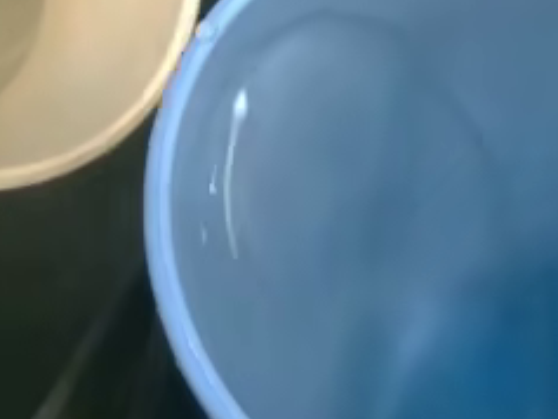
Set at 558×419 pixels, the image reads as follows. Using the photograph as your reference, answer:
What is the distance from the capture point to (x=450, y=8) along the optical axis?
0.10 m

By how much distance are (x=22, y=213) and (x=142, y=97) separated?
11.2 cm

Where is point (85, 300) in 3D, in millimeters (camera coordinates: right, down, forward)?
(-57, 28, 243)

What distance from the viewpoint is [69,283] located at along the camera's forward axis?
238 mm

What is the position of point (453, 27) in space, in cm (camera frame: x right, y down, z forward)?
(2.4, -2.5, 10.3)

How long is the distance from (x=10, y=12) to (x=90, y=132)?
0.167ft

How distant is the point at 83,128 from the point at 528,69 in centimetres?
6.8

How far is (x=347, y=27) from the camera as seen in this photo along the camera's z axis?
0.10 metres

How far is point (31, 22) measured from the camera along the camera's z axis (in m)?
0.16

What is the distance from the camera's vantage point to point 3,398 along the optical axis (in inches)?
8.85

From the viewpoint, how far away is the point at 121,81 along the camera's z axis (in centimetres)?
13.3

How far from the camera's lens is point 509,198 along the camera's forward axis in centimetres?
12.1

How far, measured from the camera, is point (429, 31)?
0.341 ft

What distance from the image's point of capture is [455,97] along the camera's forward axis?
112 mm

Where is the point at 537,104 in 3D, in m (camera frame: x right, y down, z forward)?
(0.038, -0.016, 0.110)
